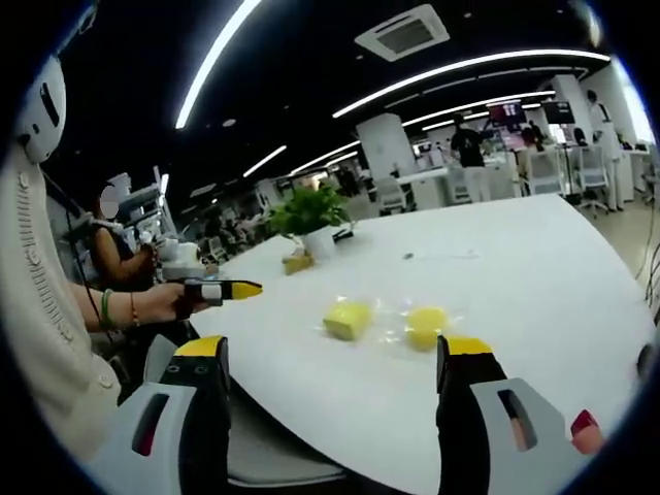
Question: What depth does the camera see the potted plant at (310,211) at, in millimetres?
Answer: Approx. 926 mm

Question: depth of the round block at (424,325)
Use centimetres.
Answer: Approx. 32.3 cm

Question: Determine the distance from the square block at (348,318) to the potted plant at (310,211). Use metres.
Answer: Approx. 0.594 m

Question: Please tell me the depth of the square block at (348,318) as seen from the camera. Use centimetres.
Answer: Approx. 42.1 cm

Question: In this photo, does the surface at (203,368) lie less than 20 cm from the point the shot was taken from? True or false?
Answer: True

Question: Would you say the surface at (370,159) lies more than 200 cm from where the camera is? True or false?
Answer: True

